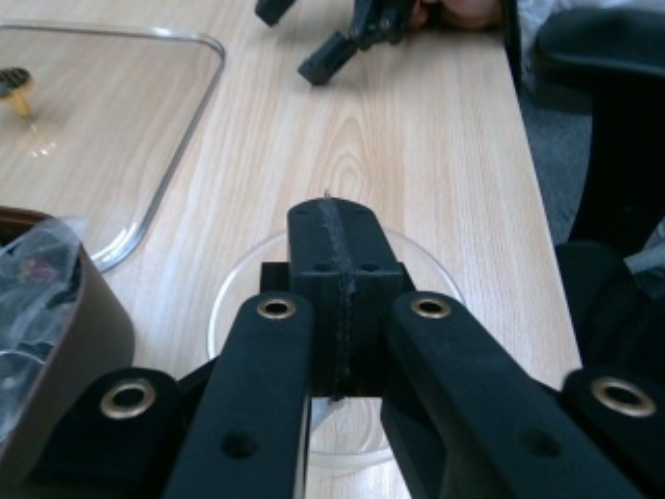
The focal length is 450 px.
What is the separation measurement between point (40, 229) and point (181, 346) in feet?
0.273

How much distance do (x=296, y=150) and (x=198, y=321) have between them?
13.5 cm

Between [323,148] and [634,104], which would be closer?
[323,148]

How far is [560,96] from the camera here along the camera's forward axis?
1.234ft

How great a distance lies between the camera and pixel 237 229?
26.0 centimetres

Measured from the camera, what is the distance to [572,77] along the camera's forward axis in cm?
33.0

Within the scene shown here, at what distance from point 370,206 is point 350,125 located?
0.075 m

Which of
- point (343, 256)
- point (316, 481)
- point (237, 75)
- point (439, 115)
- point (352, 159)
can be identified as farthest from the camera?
point (237, 75)

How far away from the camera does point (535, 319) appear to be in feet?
0.775

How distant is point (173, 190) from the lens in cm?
27.6

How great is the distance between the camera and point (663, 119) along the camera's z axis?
333mm

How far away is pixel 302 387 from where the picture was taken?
0.060 metres

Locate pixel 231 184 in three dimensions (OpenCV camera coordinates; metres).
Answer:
(-0.064, -0.041, 0.281)

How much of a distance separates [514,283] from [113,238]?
22.5 centimetres

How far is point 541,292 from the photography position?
246 mm

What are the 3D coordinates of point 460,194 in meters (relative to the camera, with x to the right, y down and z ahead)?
(0.078, -0.034, 0.284)

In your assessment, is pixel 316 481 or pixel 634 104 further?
pixel 634 104

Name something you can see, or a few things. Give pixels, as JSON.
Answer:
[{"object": "clear glass cup", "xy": [439, 273]}]
